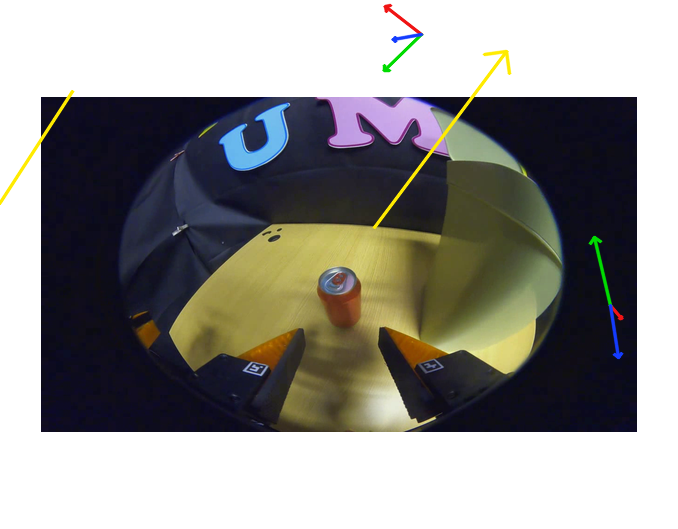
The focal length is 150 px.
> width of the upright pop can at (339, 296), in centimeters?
~5.5 centimetres.
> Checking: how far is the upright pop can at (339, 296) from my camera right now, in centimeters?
~18.3 centimetres.
